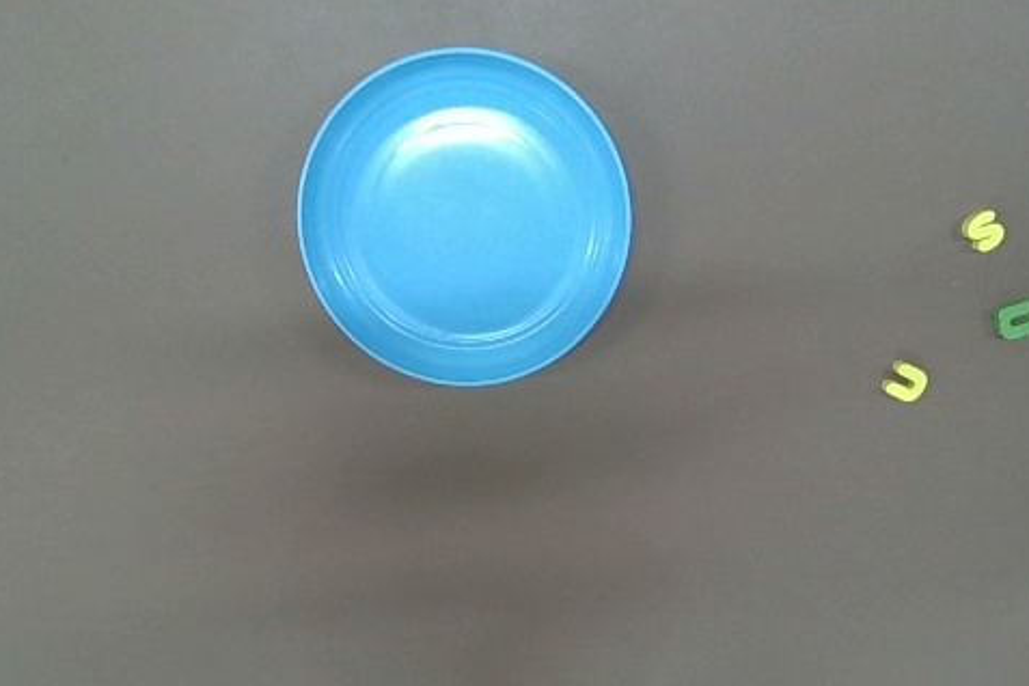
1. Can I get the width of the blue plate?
19.8cm
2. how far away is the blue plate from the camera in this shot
51.2cm
